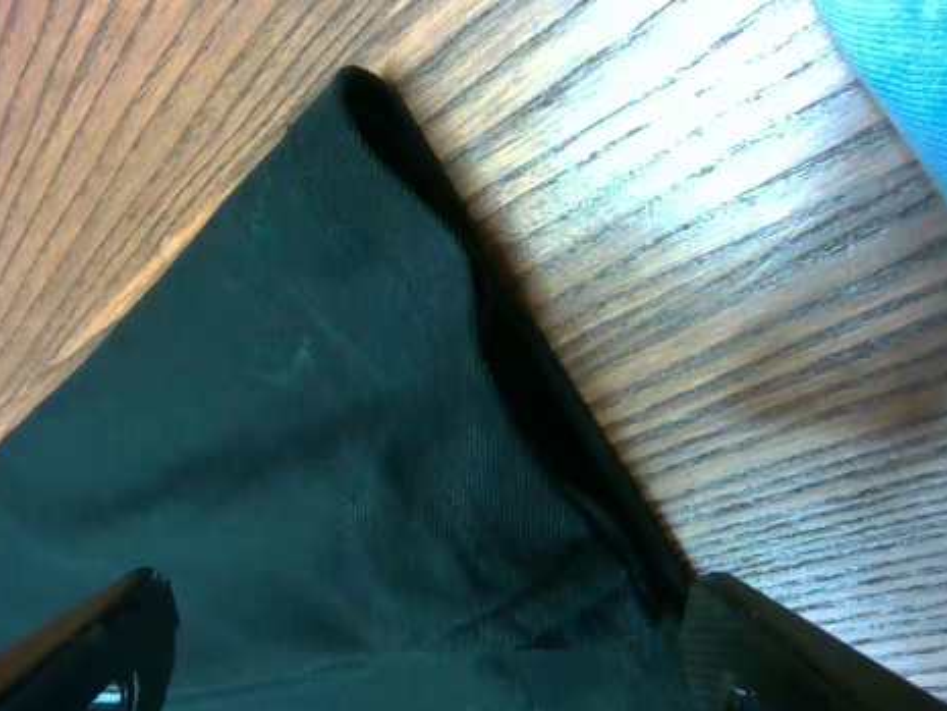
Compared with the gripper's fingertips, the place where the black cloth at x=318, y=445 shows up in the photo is higher.
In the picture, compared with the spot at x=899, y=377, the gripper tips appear lower.
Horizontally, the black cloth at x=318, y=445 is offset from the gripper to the left.
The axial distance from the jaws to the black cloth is 65 millimetres.
